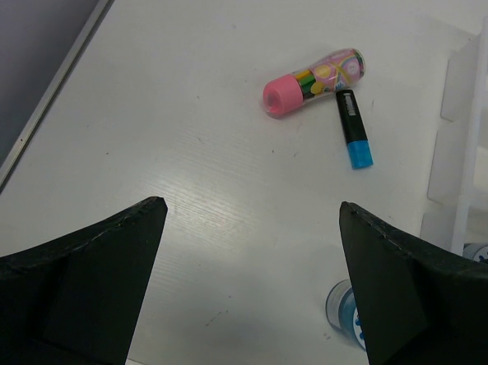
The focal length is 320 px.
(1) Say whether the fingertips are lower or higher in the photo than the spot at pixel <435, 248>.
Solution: higher
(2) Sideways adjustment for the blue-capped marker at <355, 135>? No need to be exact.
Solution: right: 0.12 meters
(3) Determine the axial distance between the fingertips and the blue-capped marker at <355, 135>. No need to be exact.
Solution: ~0.21 meters
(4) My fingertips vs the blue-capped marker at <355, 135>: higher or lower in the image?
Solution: lower
